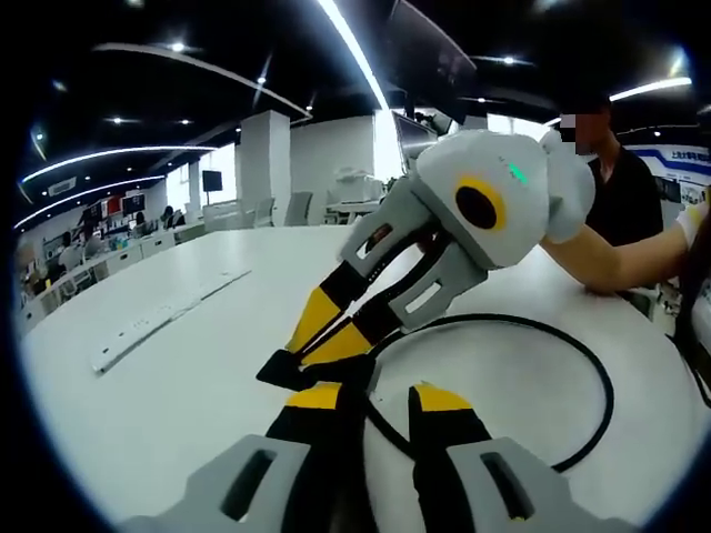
Q: How far does the camera sit from the surface at <314, 359>? (in cm)
A: 13.8
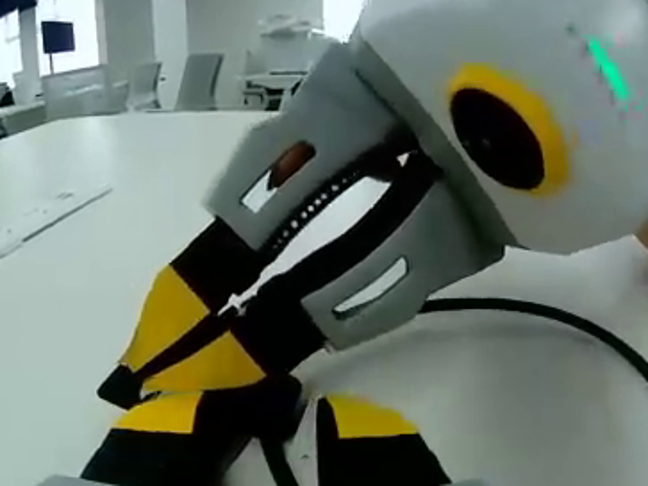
Q: How far does the camera sit from the surface at <513, 469>? (in cm)
A: 10.4
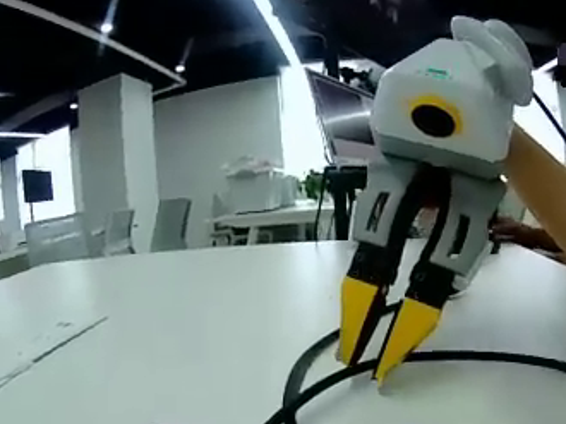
Q: How far does the camera sit from the surface at <127, 119>? (in cm)
A: 407.4
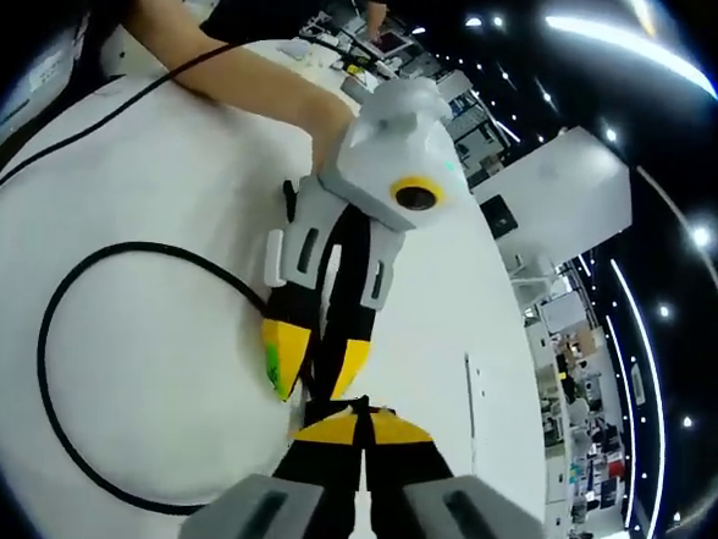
Q: How far does the camera sit from the surface at <485, 308>? (in cm)
A: 50.7
